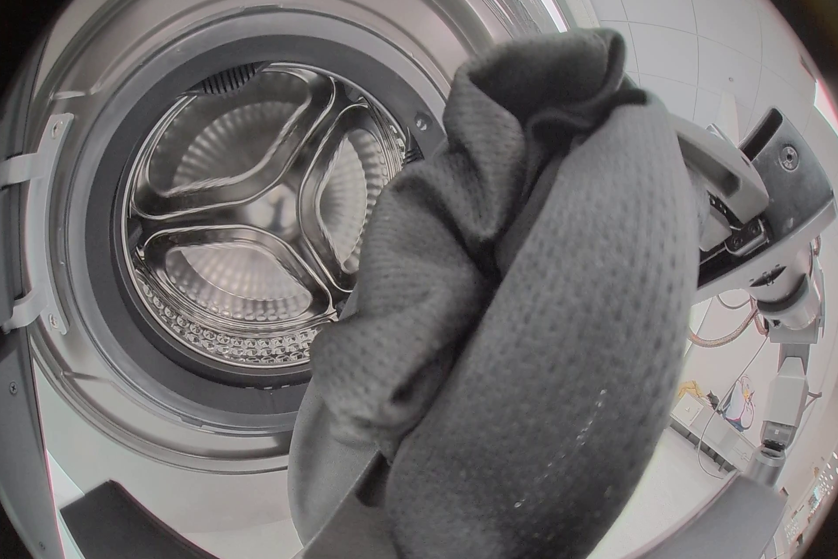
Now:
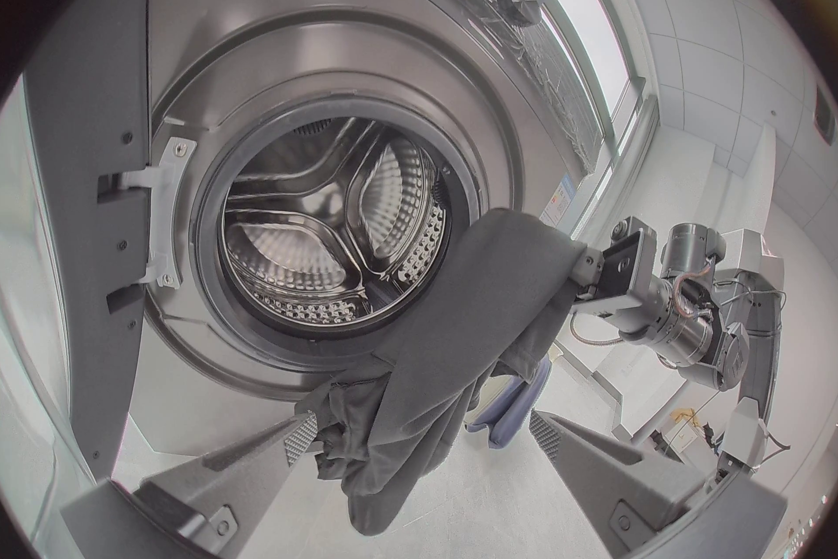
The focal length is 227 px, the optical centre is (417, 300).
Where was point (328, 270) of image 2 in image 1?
[291, 295]
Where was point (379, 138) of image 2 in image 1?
[334, 128]
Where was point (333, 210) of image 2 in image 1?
[286, 221]
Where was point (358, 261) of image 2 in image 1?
[324, 279]
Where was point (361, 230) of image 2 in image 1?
[322, 241]
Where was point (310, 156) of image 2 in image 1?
[255, 155]
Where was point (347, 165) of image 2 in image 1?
[297, 163]
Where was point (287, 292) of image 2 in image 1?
[245, 326]
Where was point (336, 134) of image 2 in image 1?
[282, 129]
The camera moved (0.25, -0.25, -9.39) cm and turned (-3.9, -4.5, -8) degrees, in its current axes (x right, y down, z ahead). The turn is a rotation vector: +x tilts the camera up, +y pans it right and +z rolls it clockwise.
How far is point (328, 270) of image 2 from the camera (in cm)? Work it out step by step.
Match in image 1: (291, 295)
Lens distortion: too large to triangulate
Depth ≈ 53.1 cm
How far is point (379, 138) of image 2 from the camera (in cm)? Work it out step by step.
Match in image 1: (334, 128)
Lens distortion: too large to triangulate
Depth ≈ 41.2 cm
